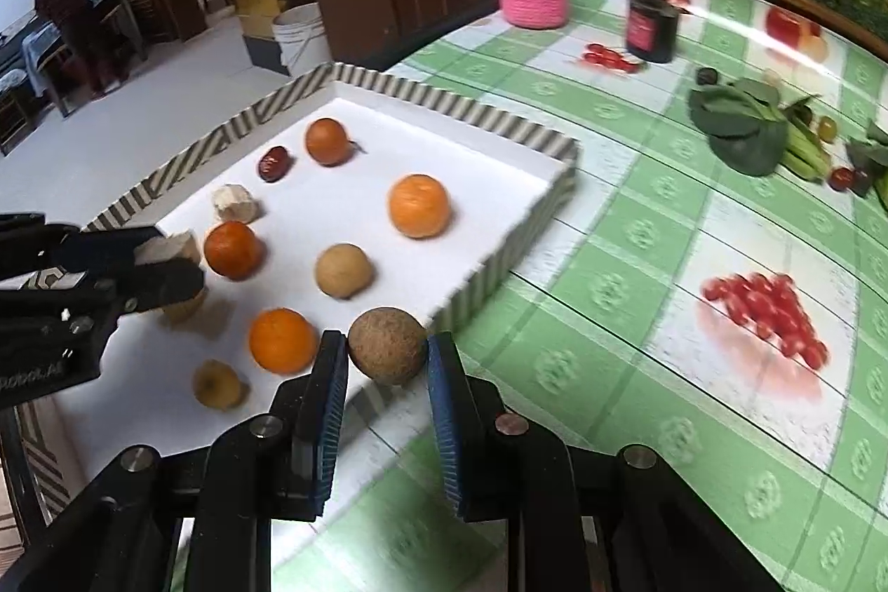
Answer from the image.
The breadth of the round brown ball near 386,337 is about 2.2 cm.
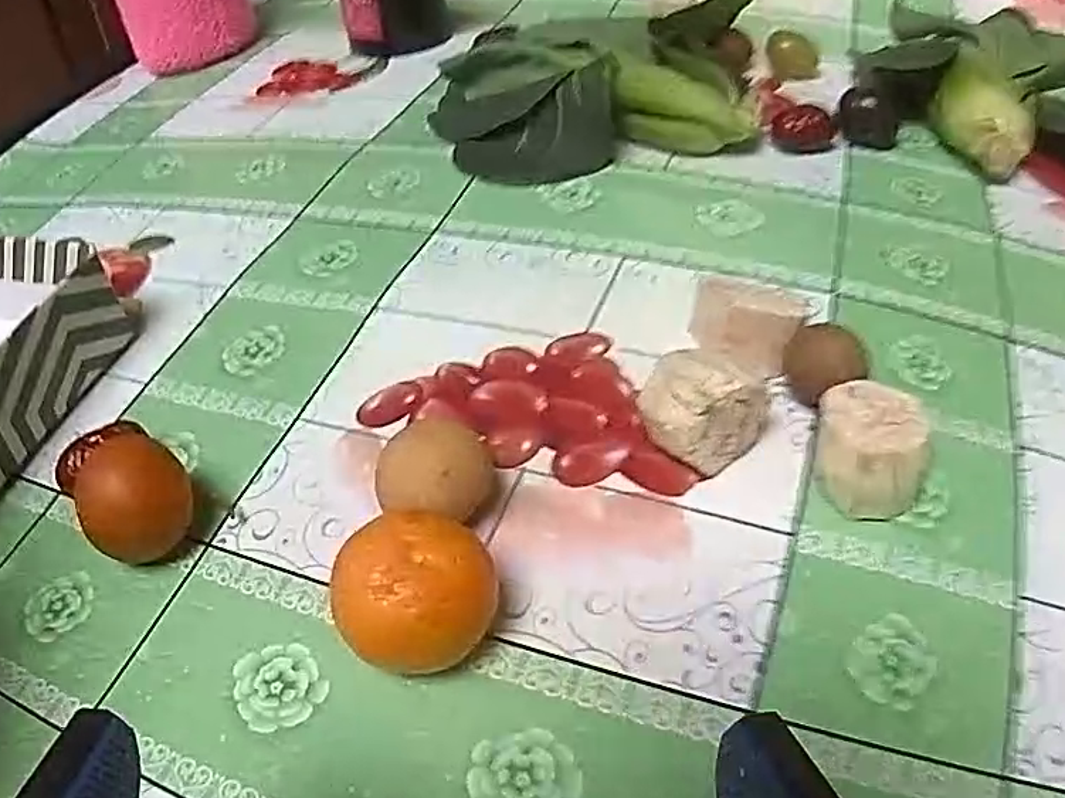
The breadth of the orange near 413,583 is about 3.3 cm.
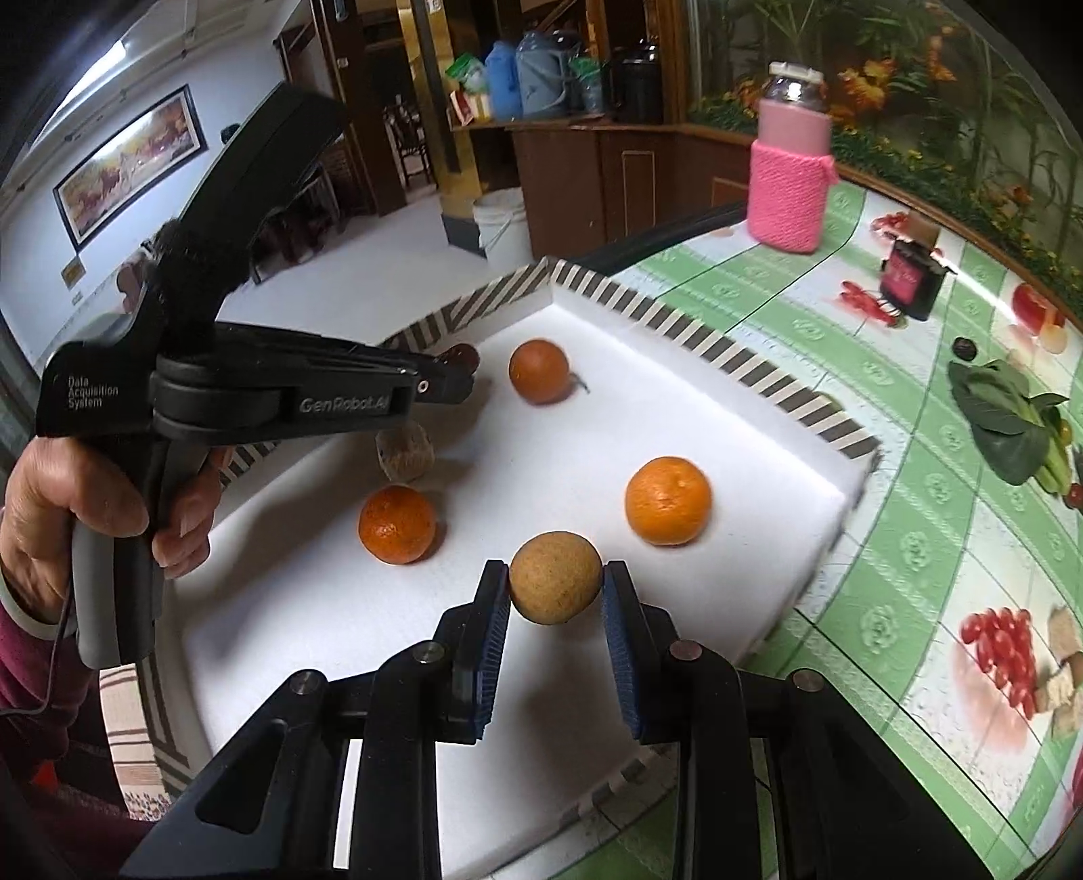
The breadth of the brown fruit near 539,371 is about 3.0 cm.
